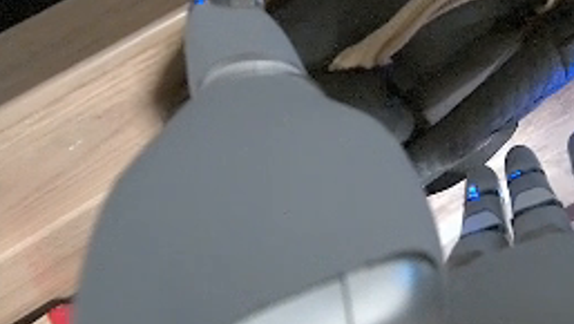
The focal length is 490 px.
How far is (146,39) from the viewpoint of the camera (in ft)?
0.61

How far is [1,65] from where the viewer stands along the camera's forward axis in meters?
0.19

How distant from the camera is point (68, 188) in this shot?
0.27 m

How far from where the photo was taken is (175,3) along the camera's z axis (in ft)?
0.60

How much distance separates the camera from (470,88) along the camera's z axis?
180 millimetres

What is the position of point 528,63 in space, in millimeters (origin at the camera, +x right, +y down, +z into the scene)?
(83, -31, 155)

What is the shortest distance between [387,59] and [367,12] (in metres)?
0.02

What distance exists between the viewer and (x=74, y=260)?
14.92 inches

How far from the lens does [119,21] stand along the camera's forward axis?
0.603 ft

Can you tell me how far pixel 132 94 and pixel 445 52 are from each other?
124 millimetres

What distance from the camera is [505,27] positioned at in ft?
0.53

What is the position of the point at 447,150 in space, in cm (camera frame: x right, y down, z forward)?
(6.7, -0.4, 19.6)

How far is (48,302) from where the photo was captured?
0.44m

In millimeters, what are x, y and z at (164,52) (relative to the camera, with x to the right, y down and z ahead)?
(-43, -38, 197)
